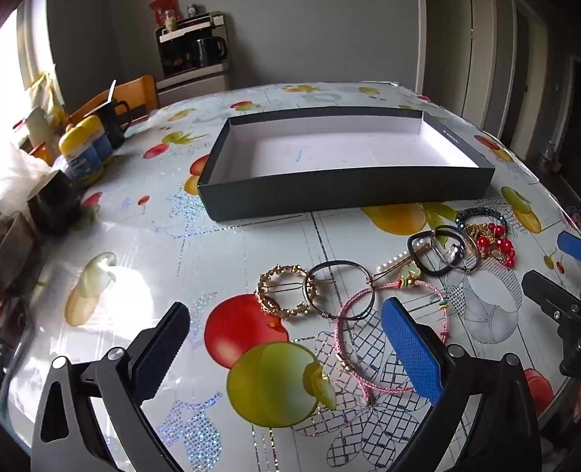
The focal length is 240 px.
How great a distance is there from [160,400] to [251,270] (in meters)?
0.111

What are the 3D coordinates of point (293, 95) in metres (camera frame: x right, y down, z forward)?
(0.010, -0.331, 0.486)

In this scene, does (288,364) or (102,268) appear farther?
(102,268)

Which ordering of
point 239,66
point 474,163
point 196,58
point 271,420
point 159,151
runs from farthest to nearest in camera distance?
point 239,66, point 196,58, point 159,151, point 474,163, point 271,420

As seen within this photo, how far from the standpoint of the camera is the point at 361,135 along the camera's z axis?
0.300m

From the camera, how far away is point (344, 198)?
0.633ft

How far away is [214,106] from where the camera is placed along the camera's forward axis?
49.4cm

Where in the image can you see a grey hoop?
(341, 290)

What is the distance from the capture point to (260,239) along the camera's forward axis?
186 millimetres

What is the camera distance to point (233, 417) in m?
0.097

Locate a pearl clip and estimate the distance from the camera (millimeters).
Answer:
[395,260], 155 millimeters

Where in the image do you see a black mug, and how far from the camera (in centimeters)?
[111,118], 37.4 centimeters

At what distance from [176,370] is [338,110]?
1.108 ft

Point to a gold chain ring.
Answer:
(285, 296)

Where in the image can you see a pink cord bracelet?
(356,352)

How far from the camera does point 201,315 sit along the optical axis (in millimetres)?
143

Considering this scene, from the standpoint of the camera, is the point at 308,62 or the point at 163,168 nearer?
the point at 163,168

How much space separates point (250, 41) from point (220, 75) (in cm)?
40.9

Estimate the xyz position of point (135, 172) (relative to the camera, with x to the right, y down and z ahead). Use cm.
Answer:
(-23.9, -9.9, 30.0)

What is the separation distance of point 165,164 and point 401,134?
0.354 m

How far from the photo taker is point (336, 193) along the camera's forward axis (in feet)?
0.620

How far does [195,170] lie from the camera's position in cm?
27.4

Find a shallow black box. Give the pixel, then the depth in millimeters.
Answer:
(347, 198), 194 millimeters
